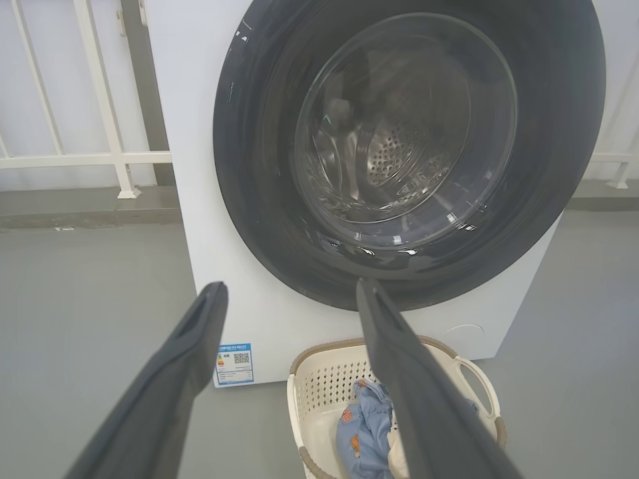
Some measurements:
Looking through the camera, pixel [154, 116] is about 39.9 in away.
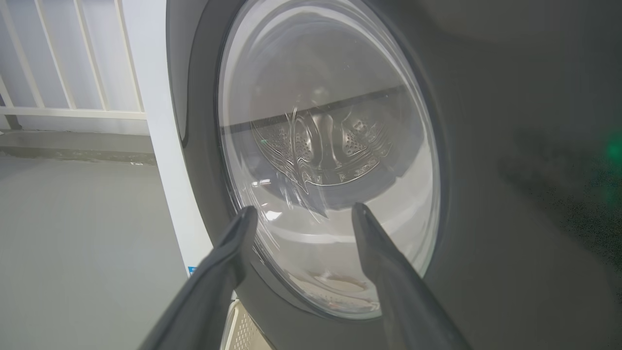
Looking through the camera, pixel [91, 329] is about 19.2 in away.
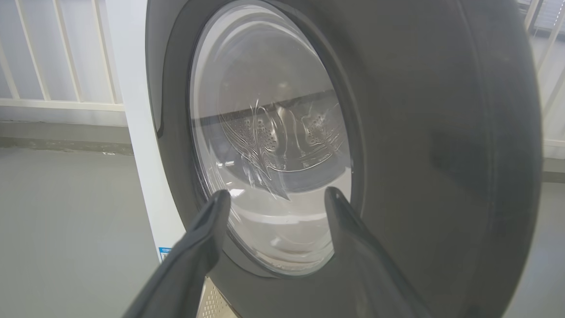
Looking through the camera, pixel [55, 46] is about 40.3 in away.
